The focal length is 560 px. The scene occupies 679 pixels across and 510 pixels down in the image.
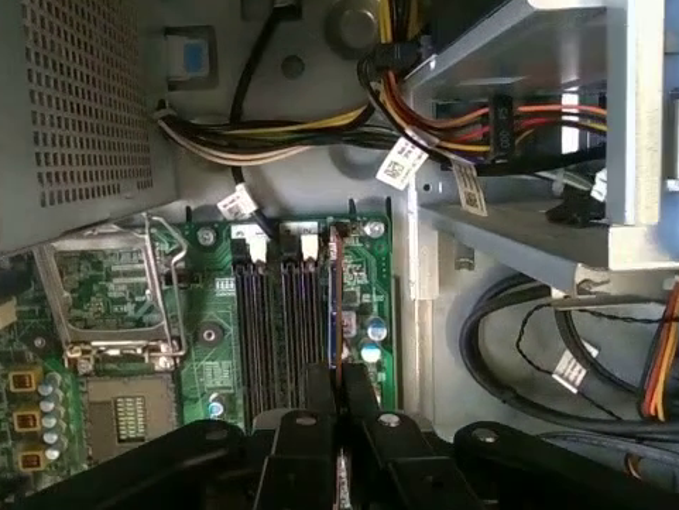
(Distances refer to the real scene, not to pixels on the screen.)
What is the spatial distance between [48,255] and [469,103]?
0.584 feet

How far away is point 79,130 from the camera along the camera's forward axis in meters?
0.132

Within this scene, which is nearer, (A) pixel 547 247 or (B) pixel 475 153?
(A) pixel 547 247

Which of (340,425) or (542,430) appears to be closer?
(340,425)

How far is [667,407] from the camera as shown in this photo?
0.253 metres

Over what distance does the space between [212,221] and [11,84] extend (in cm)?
14.0

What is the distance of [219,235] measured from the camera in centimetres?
23.7

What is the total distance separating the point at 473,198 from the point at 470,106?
0.140ft

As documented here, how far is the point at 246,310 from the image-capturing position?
0.238 metres

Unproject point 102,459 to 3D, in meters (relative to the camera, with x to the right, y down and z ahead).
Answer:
(-0.107, 0.092, 0.247)

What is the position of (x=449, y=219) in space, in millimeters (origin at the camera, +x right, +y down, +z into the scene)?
(38, -12, 195)

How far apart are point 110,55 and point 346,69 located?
0.361ft

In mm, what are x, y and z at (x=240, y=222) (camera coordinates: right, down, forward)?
(-42, -14, 236)

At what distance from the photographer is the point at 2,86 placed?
94 millimetres

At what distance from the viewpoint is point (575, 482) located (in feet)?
0.313

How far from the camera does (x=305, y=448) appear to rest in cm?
10.6

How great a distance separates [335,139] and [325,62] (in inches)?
1.39

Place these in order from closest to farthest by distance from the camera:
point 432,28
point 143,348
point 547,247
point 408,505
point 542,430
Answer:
1. point 408,505
2. point 547,247
3. point 432,28
4. point 143,348
5. point 542,430

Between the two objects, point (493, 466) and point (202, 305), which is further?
point (202, 305)

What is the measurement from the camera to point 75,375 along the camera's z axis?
240mm

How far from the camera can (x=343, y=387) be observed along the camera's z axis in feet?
0.506

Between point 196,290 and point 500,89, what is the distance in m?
0.145

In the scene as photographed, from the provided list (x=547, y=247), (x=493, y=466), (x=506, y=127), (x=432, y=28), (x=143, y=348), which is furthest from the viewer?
(x=143, y=348)
